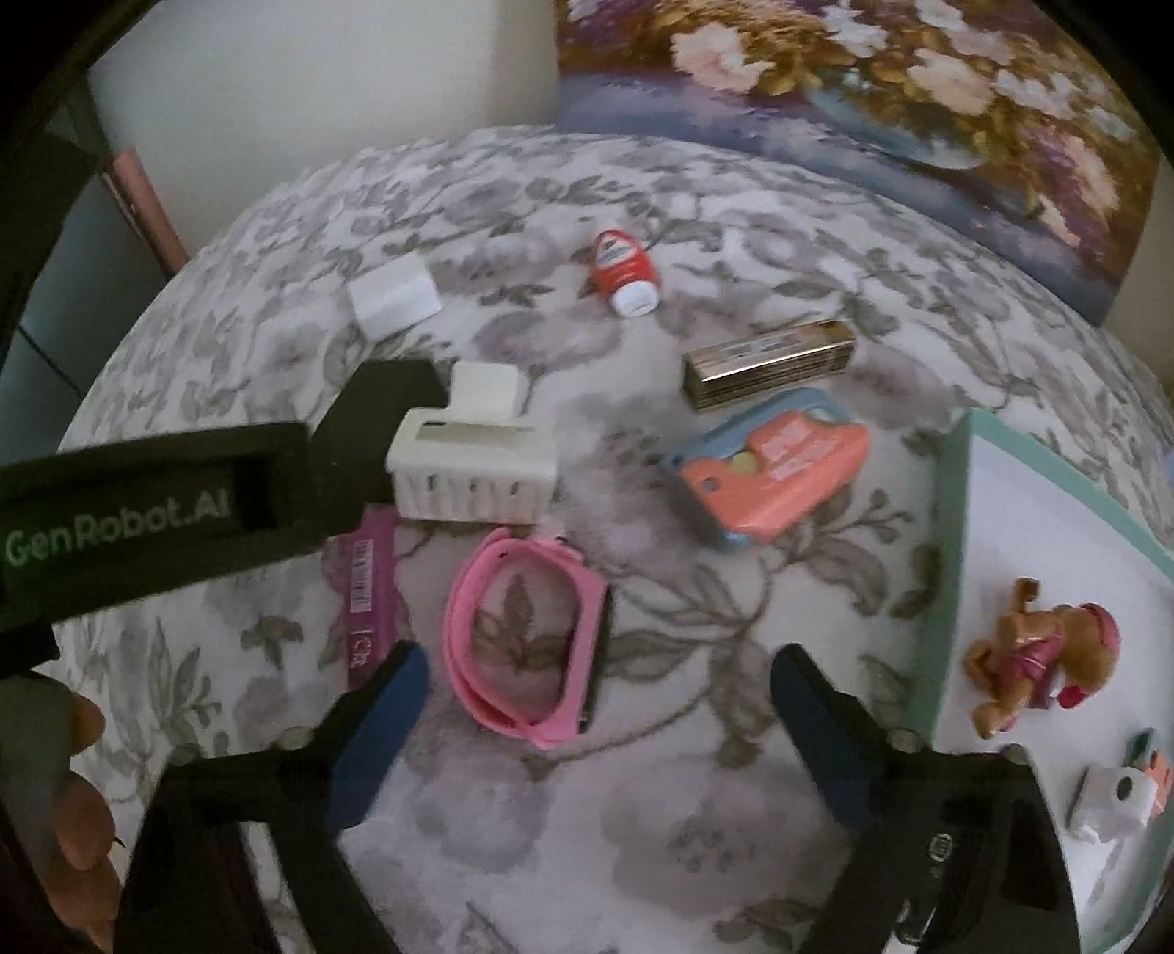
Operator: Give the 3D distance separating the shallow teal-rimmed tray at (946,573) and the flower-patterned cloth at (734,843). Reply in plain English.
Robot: Between the shallow teal-rimmed tray and the flower-patterned cloth, the distance is 0.112 m.
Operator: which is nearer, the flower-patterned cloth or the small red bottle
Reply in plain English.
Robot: Of the flower-patterned cloth and the small red bottle, the lower depth value goes to the flower-patterned cloth.
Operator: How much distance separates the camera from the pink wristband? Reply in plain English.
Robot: The pink wristband lies at roughly 0.140 m from the camera.
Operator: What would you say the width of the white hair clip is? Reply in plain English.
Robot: The white hair clip has a width of 0.050 m.
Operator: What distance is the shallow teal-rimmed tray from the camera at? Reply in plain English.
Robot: The distance from the camera to the shallow teal-rimmed tray is 0.118 m.
